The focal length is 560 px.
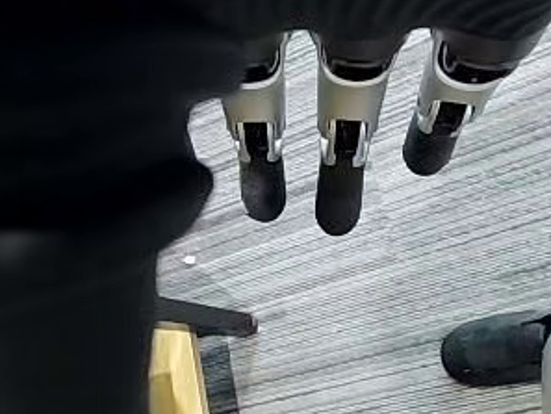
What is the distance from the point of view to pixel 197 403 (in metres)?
0.542

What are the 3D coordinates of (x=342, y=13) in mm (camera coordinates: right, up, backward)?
(9, 26, -76)

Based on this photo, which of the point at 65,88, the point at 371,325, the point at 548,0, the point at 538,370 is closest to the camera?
the point at 65,88

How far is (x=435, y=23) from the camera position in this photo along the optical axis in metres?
0.084

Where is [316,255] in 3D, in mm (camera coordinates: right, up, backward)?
(46, -54, -622)

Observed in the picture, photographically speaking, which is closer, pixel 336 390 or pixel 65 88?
pixel 65 88

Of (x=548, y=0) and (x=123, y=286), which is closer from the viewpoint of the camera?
(x=123, y=286)

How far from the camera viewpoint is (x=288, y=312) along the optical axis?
62.1 cm

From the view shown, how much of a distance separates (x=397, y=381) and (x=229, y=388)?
0.197 m

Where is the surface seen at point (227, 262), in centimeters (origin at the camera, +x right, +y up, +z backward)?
(-5.8, -6.7, -67.0)

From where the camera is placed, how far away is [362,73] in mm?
127

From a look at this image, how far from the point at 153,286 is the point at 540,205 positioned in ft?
1.763

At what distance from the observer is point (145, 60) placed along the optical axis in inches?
1.98

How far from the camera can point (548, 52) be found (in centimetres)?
56.0

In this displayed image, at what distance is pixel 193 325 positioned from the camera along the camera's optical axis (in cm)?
54.8

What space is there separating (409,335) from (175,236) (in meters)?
0.532

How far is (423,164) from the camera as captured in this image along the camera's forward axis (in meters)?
0.178

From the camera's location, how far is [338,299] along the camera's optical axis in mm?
599

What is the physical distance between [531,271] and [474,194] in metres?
0.095

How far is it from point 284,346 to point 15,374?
1.899 ft

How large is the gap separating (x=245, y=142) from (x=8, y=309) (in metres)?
0.099

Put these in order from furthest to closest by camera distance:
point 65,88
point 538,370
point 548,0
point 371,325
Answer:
point 371,325 → point 538,370 → point 548,0 → point 65,88

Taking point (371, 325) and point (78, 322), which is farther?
point (371, 325)
